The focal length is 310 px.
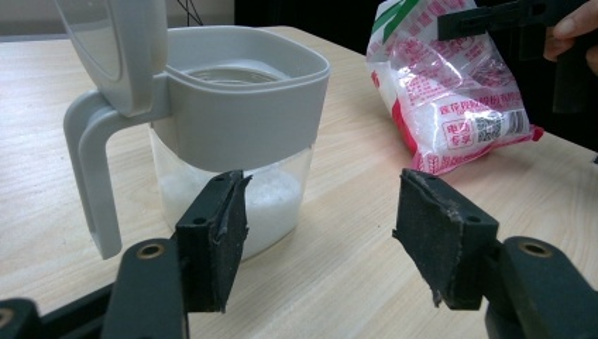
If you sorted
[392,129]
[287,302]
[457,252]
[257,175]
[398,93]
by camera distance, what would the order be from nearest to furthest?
[457,252] < [257,175] < [287,302] < [398,93] < [392,129]

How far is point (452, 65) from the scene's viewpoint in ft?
0.947

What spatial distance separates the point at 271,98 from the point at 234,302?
10.4cm

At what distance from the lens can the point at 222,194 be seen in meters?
0.084

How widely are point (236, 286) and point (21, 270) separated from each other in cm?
10.4

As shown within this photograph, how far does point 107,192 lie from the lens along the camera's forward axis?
4.65 inches

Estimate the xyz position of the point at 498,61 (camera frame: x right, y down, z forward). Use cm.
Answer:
(18.8, -10.2, 28.6)

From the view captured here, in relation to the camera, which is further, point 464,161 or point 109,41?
point 464,161

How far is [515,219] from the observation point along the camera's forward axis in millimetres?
243

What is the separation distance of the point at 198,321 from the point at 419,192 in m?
0.118

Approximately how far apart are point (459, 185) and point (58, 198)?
0.984 feet

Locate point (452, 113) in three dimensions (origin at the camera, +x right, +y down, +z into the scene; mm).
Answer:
(134, -49, 267)

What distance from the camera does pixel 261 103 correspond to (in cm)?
11.2

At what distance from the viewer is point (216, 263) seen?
0.071 m

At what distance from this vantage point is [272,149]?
0.422 feet

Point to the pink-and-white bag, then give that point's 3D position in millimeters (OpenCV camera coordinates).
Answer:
(452,91), at (141, -72, 281)

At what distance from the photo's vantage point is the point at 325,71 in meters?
0.129

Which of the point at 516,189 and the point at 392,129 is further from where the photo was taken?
the point at 392,129
